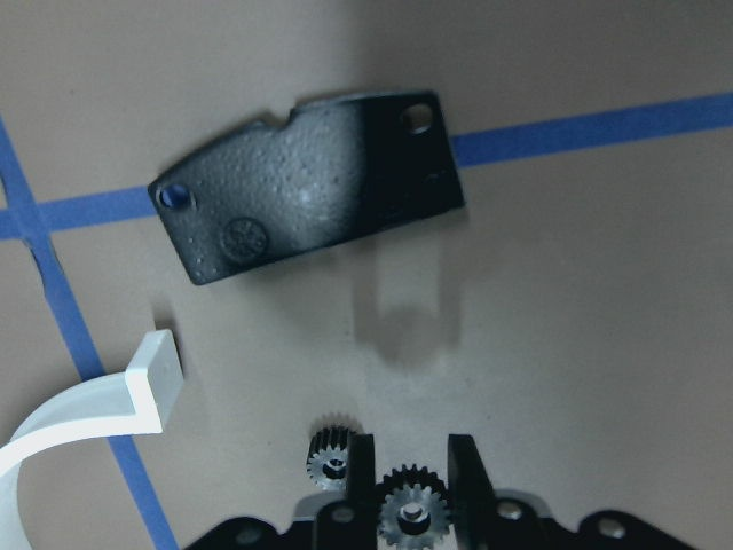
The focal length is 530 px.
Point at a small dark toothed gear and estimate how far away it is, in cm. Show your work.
Pixel: (326, 461)
Edges: (323, 488), (333, 426)
Apparent span = √((333 − 323)² + (488 − 426)²) = 63 px
True span ≈ 2.3 cm
Distance from the camera = focal length × true span ÷ apparent span = 530 × 2.3 ÷ 63 = 19.3 cm
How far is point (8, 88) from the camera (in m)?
0.16
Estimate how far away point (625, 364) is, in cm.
18.6
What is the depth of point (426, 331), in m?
0.18
